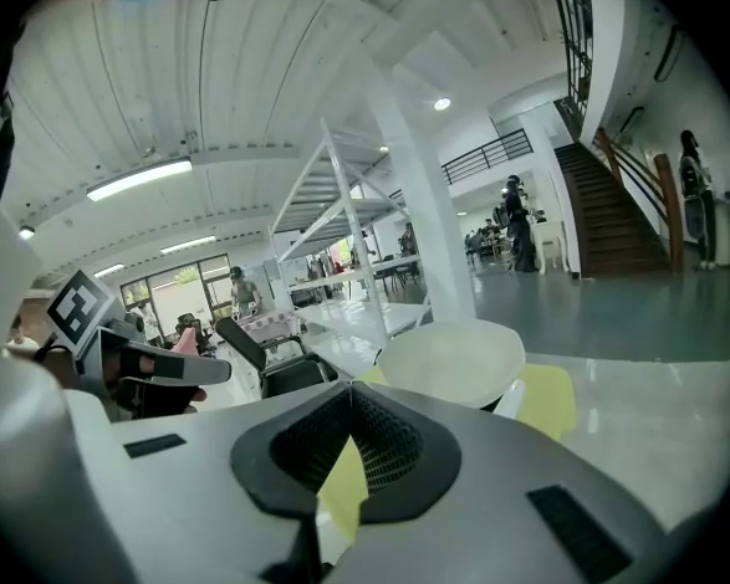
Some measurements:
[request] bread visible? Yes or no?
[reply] No.
[request] Find a white table and give the pixel.
[reply] (454, 359)
[request] Point (291, 195) or point (238, 204): which one is farther away from the camera?
[reply] Point (238, 204).
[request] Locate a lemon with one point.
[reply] Not in frame.
